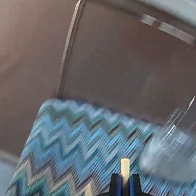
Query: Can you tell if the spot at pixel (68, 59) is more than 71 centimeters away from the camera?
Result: nope
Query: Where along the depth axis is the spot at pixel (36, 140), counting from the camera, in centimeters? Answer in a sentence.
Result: The estimated depth of the spot at pixel (36, 140) from the camera is 34.9 centimeters.
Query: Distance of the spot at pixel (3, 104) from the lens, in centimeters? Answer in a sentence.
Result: The distance from the camera to the spot at pixel (3, 104) is 55.5 centimeters.
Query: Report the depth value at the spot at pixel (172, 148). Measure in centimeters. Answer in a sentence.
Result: Looking through the camera, the spot at pixel (172, 148) is about 30.0 centimeters away.
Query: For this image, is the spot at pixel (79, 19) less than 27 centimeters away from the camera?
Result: nope
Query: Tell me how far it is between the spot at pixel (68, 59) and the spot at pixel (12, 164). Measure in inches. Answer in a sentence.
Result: Going straight from the spot at pixel (68, 59) to the spot at pixel (12, 164) covers 24.2 inches.
